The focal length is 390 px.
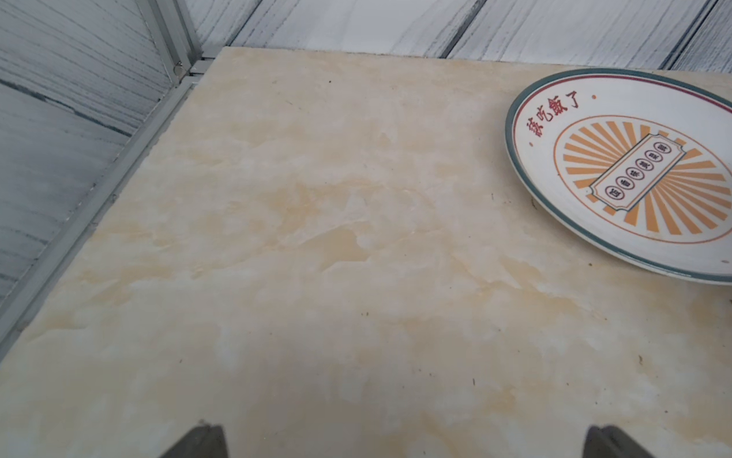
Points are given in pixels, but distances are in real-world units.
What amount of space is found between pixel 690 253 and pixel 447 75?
23.2 centimetres

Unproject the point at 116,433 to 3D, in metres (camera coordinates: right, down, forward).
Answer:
(-0.107, 0.082, 0.178)

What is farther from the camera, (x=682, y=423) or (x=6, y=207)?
(x=6, y=207)

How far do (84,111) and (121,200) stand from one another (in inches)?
3.80

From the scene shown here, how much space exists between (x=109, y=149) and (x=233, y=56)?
0.440 ft

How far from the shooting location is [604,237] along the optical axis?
215mm

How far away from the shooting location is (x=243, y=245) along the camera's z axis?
23.6cm

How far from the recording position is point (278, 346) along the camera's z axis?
0.20 meters

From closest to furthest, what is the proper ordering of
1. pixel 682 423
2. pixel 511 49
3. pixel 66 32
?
pixel 682 423, pixel 66 32, pixel 511 49

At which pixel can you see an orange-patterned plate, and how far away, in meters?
(664,175), 0.252 meters

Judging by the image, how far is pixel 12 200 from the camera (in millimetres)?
271

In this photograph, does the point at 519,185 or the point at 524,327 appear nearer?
the point at 524,327

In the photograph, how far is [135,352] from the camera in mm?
200

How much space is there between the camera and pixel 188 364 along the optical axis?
19.4 cm

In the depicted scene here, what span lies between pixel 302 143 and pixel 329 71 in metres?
0.10

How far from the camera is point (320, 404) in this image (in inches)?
7.08

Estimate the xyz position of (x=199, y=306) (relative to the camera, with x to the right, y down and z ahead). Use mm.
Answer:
(-87, 39, 213)

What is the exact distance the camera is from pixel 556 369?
0.18 metres
